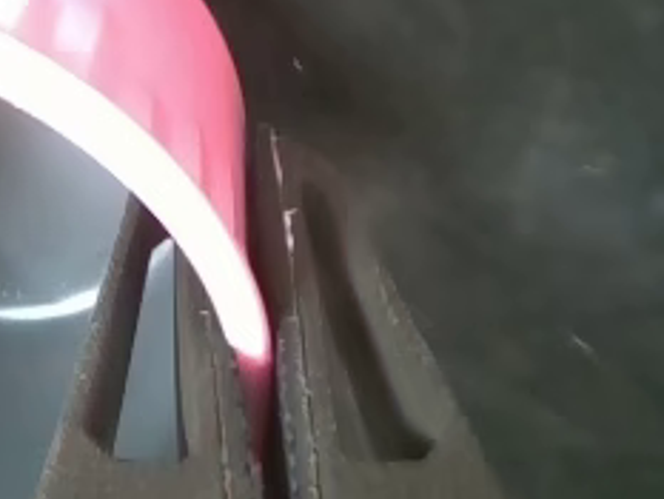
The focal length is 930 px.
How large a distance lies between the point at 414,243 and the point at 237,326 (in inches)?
3.83

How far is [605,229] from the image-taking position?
165 mm

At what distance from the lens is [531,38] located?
0.149 meters

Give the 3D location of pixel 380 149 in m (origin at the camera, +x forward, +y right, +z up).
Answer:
(0.162, 0.008, 0.017)

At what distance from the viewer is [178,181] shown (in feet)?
0.224

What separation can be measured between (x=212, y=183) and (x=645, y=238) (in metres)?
0.109

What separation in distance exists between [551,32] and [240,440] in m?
0.098

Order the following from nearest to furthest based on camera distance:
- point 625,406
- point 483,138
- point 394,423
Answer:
1. point 394,423
2. point 483,138
3. point 625,406

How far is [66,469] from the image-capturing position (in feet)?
0.216

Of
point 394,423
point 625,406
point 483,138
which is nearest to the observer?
point 394,423

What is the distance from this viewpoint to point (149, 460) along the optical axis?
0.235 ft

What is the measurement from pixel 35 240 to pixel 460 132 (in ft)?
0.240

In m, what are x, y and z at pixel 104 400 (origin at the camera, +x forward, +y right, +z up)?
(0.072, -0.018, -0.012)

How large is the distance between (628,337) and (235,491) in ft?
0.402

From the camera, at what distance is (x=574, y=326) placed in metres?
0.176

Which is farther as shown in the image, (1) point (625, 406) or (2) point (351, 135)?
(1) point (625, 406)

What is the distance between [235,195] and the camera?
0.083 metres

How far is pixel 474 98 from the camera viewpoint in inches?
6.11

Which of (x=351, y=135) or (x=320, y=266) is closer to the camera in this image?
(x=320, y=266)

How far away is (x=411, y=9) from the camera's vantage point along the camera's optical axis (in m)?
0.148

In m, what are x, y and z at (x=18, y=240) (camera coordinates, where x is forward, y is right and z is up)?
(0.123, -0.043, 0.001)

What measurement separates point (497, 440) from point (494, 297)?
0.034m

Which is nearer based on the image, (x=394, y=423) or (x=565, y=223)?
(x=394, y=423)
